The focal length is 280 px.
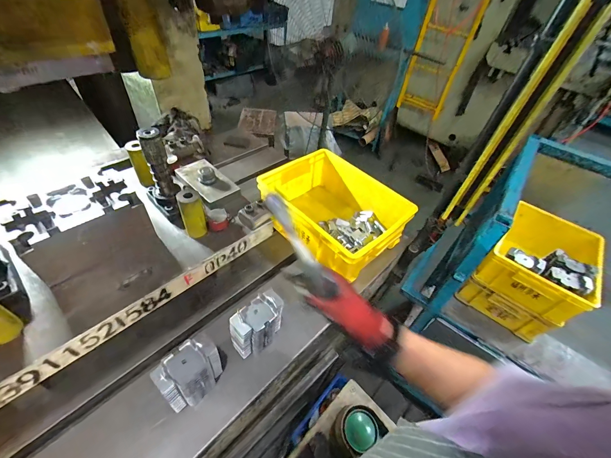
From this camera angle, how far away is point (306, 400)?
1173 mm

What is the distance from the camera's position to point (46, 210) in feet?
1.483

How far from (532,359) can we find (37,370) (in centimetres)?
119.0

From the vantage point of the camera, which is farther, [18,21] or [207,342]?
[207,342]

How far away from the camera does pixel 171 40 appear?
0.806 meters

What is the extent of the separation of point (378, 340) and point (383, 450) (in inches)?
5.08

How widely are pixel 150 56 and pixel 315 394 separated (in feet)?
4.020

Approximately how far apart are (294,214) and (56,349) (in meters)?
0.463

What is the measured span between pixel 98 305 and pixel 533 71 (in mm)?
894

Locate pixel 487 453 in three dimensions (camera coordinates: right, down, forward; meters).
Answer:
(0.135, 0.167, 0.212)

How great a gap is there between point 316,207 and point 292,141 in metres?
1.579

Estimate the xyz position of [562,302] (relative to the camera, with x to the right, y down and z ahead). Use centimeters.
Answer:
(69.0, 19.8, 76.5)

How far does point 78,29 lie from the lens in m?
0.297

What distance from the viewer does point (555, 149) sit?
1.003m

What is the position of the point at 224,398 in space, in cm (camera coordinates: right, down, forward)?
(-14.3, 29.9, 50.3)

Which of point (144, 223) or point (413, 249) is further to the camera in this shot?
point (413, 249)

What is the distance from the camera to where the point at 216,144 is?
1059 mm

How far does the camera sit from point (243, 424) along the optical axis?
1.732ft

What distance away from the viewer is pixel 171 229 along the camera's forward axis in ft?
1.898

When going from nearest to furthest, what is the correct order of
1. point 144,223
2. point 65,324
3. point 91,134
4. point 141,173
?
1. point 65,324
2. point 144,223
3. point 141,173
4. point 91,134

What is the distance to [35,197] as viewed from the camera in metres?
0.463

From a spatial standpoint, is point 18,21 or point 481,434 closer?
point 481,434

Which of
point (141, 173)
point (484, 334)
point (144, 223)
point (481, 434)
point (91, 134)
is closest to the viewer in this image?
point (481, 434)
